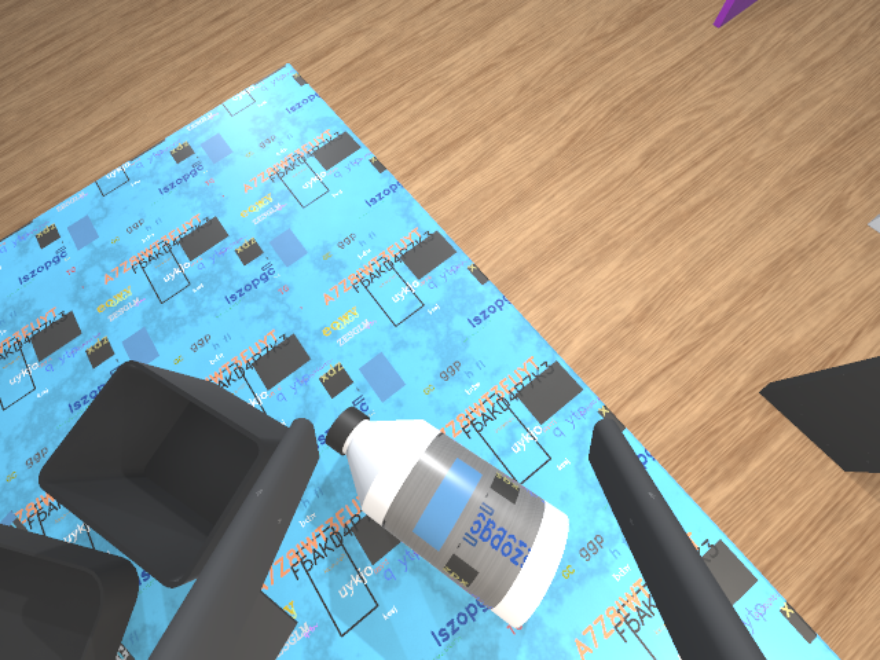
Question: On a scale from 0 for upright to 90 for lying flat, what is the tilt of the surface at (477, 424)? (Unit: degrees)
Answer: 90

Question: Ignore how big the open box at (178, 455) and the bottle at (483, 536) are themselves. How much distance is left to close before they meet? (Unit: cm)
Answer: 2.1

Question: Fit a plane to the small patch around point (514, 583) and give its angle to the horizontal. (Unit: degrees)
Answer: 16

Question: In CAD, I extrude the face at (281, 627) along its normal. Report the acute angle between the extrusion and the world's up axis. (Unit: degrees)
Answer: 0

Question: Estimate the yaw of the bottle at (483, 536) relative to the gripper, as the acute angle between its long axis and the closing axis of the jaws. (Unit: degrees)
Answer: 33

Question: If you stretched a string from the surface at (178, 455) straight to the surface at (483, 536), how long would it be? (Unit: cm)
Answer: 24.3

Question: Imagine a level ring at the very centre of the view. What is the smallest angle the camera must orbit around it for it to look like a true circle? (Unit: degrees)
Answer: 19

